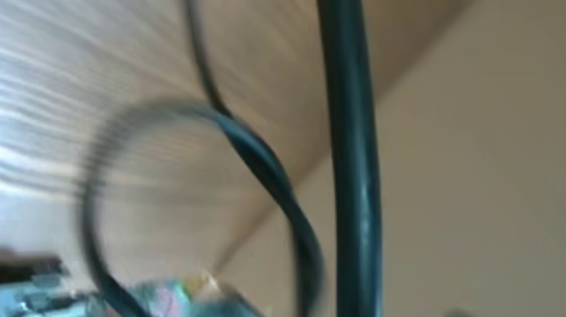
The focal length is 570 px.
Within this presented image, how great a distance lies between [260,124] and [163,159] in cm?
13.0

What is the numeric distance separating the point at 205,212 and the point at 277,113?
0.545 ft

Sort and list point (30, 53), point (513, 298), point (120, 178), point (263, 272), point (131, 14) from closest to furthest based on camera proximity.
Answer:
point (30, 53) < point (131, 14) < point (120, 178) < point (513, 298) < point (263, 272)

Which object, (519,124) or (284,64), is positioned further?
(519,124)

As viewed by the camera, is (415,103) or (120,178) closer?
(120,178)

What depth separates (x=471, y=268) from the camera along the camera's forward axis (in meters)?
0.793

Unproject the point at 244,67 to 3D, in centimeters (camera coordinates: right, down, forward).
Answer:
(-3.5, -8.7, 55.9)

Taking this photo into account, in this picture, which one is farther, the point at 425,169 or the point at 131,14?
the point at 425,169

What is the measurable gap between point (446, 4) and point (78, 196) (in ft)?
1.756

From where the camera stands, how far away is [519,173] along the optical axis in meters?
0.781

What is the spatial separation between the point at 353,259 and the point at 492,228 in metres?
0.775

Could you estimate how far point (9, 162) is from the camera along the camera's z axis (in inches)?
17.51

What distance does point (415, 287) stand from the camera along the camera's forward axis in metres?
0.822

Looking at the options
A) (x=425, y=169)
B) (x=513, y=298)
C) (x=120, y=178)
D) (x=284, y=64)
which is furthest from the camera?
(x=425, y=169)

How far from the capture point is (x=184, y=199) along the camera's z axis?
0.683m

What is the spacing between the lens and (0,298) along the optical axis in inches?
20.82

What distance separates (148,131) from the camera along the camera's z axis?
21.03 inches

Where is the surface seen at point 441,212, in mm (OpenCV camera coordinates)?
(234, 79, 818)

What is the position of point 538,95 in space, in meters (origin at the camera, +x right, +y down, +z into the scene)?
(0.368, -0.090, 0.781)

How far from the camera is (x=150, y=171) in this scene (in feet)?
1.920

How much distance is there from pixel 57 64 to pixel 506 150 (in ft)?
2.010

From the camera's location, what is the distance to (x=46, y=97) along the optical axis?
0.421 meters

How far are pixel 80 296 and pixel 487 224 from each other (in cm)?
53.5
